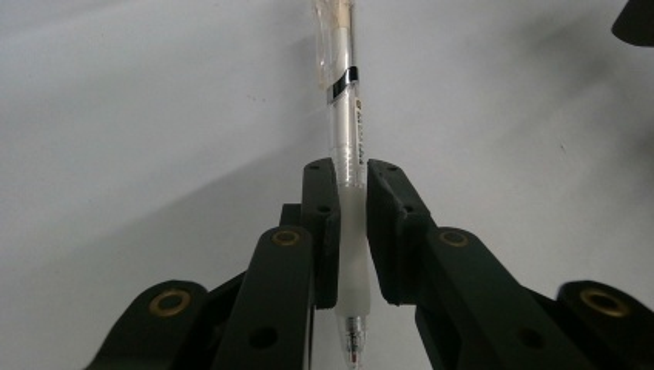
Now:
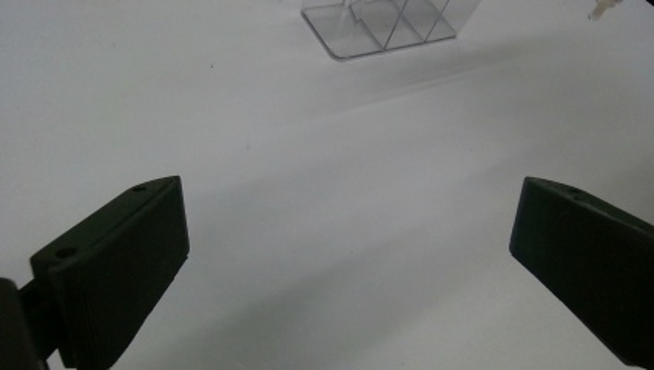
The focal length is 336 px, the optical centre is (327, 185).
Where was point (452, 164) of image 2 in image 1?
[226, 130]
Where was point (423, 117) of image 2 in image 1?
[182, 42]
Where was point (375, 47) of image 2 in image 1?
out of view
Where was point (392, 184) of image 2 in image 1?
[94, 186]
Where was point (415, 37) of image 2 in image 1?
out of view
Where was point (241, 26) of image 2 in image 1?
out of view
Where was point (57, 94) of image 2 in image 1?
out of view
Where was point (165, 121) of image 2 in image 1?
out of view
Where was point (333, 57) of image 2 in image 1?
out of view
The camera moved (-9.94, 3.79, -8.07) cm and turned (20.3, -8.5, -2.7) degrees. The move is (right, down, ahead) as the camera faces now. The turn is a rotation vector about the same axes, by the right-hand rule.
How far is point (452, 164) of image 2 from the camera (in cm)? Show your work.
Same point in image 1: (226, 130)
Lens distortion: small
With the camera's turn undone = (226, 130) rotated by (-20.3, 8.5, 2.7) degrees = (278, 247)
Disparity in x = 278 - 452 = -174 px
Pixels from centre = 278 - 327 = -49 px
Depth = (focal length * move right - pixels from centre * move ahead) / disparity = (336 * (-9.94) - (-49) * (-8.07)) / (-174) = (-3339.84 - 395.43) / (-174) = -3735.27 / (-174) = 21.5 cm
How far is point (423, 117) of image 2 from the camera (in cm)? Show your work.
Same point in image 1: (182, 42)
Lens distortion: small
With the camera's turn undone = (182, 42) rotated by (-20.3, 8.5, 2.7) degrees = (250, 168)
Disparity in x = 250 - 423 = -173 px
Pixels from centre = 250 - 327 = -77 px
Depth = (focal length * move right - pixels from centre * move ahead) / disparity = (336 * (-9.94) - (-77) * (-8.07)) / (-173) = (-3339.84 - 621.39) / (-173) = -3961.23 / (-173) = 22.9 cm
